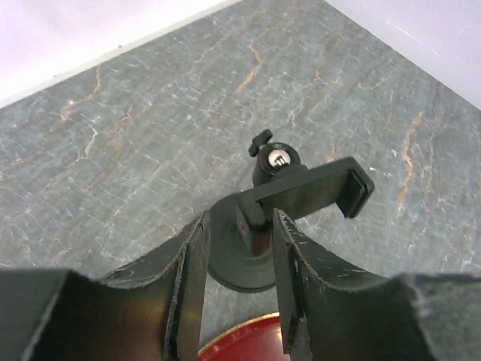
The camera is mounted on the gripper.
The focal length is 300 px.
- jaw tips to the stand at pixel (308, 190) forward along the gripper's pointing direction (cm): 1.5
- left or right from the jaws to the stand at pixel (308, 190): right
